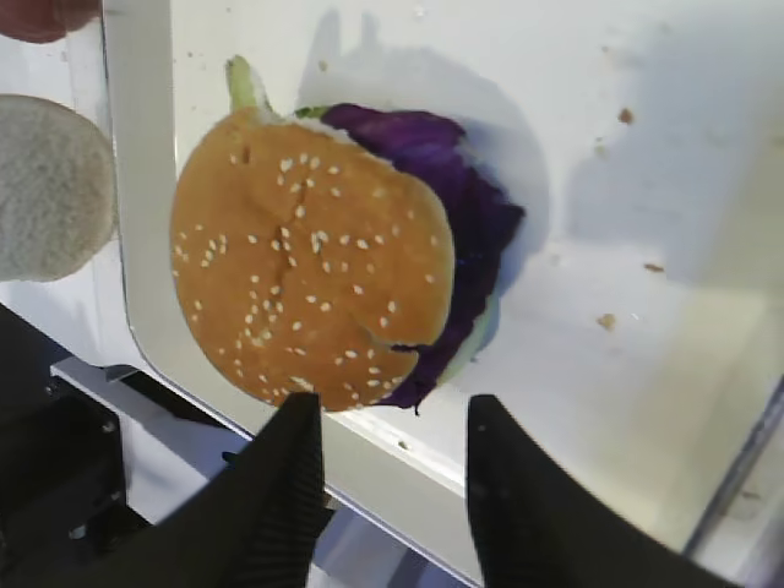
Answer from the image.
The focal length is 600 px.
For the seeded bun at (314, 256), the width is 88mm.
